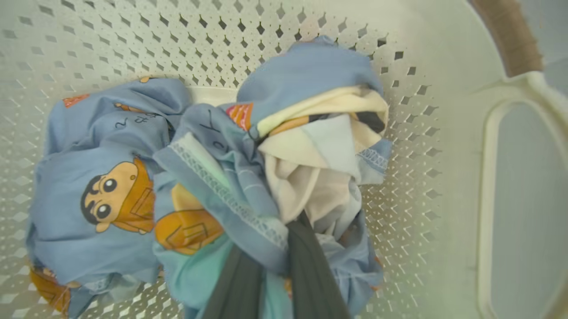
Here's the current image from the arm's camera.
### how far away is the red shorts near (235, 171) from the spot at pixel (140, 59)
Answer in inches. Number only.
not in the image

### How far into the scene is the spot at pixel (467, 266), counting from the camera? Answer in inches. Number only.
3.7

### Locate any basket wall with one point.
(443, 88)

### Find any clothes. Give the pixel, then the depth in inches.
(111, 177), 5.4 inches

